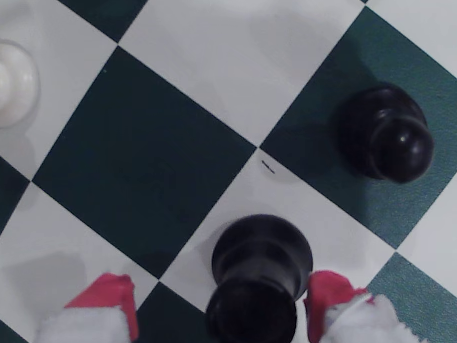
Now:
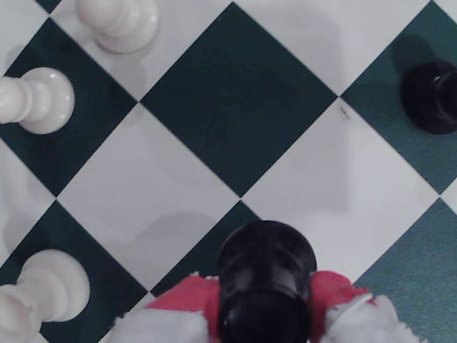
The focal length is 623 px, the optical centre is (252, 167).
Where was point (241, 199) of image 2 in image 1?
[159, 281]
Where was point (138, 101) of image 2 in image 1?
[31, 181]
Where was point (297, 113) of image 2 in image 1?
[210, 174]
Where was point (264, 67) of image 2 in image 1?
[164, 122]
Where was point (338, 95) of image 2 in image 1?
[257, 146]
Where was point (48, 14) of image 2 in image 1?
out of view
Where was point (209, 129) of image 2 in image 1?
[113, 203]
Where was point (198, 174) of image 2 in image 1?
[110, 255]
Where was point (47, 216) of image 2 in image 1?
out of view
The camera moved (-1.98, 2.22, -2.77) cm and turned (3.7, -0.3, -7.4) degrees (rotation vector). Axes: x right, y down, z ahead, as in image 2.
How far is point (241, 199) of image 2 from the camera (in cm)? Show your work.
In image 1: (159, 281)
Lens distortion: small
Without the rotation = (159, 281) rotated by (-3.7, 0.3, 7.4) degrees = (144, 310)
Disparity in y = 310 - 199 = 111 px
Pixels from centre = 310 - 167 = 143 px
Depth = (focal length · move down - pixels from centre · move ahead) / disparity = (623 · 2.22 - 143 · (-2.77)) / 111 = (1383.06 - (-396.11)) / 111 = 1779.17 / 111 = 16.0 cm
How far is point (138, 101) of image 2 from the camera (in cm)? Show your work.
In image 1: (31, 181)
Lens distortion: too large to triangulate
Estimated depth ≈ 16.0 cm
